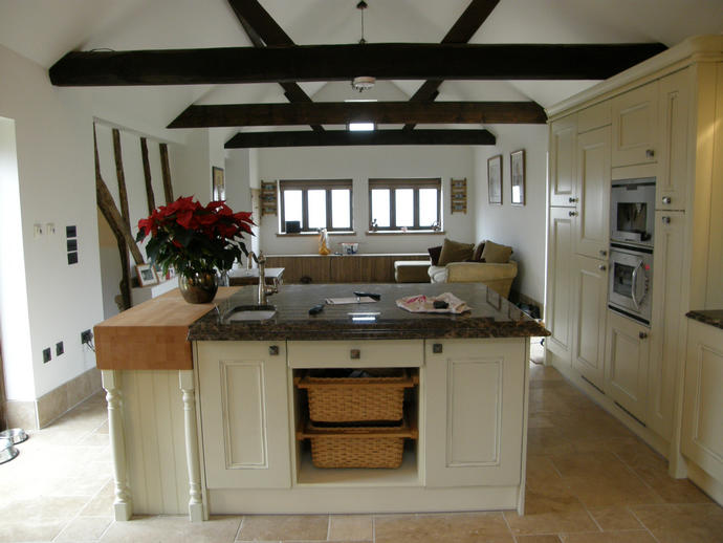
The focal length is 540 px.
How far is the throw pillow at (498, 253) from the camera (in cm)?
699.6
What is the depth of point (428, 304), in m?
2.453
